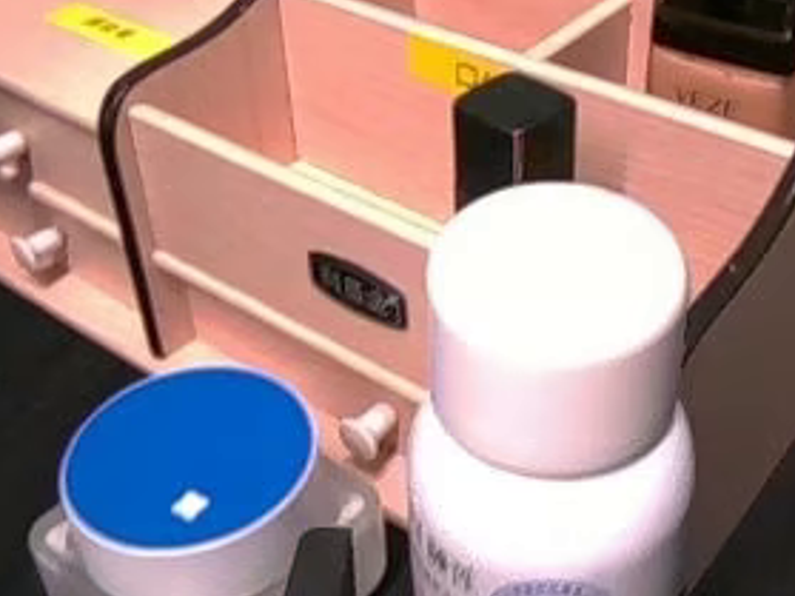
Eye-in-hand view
For my lab report, what is the width of the round blue lid, in centimeters?

From the image, the width of the round blue lid is estimated at 5.3 cm.

the white cap how wide
Measure in centimeters.

The white cap is approximately 3.2 cm in width.

what is distance of the round blue lid to the camera
Measure in centimeters.

The depth of the round blue lid is 23.7 cm.

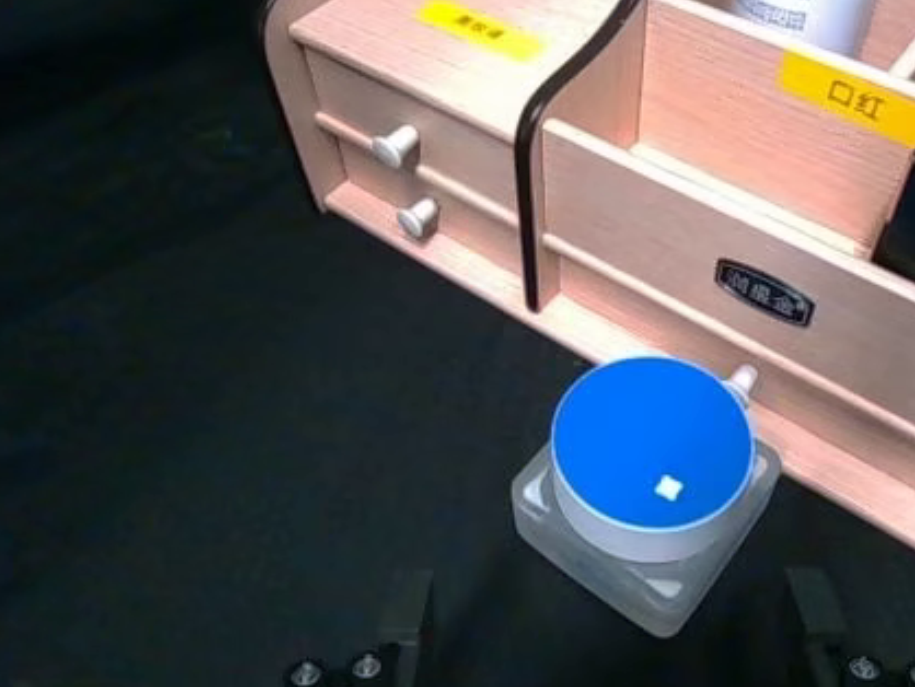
what is distance of the round blue lid to the camera
Measure in centimeters.

The depth of the round blue lid is 22.7 cm.

